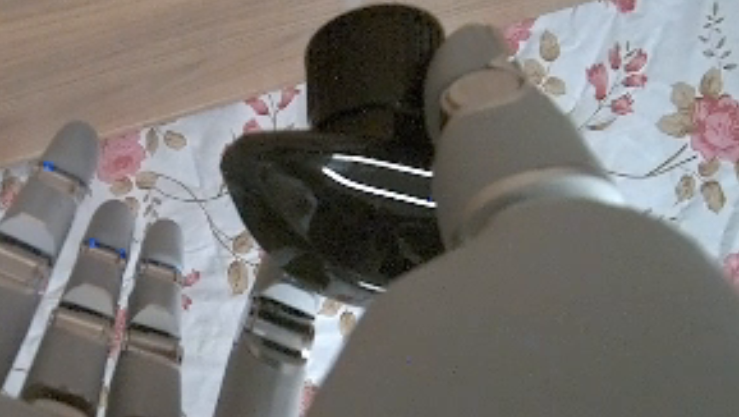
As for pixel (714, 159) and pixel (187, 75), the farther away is pixel (714, 159).
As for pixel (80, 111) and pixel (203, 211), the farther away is pixel (203, 211).
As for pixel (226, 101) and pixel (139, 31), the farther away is pixel (226, 101).
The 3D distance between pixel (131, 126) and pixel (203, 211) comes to 99 mm.
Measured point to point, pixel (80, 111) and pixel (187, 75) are 95 mm apart.
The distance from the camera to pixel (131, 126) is 510 mm.
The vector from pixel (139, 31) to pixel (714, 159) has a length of 517 mm.
